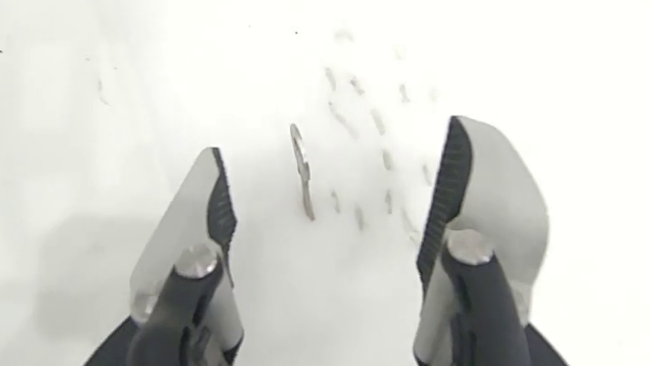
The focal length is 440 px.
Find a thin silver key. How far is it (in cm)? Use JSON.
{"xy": [302, 171], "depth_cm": 14.8}
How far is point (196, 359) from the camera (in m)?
0.072
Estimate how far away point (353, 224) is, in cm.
14.9
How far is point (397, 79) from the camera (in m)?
0.160
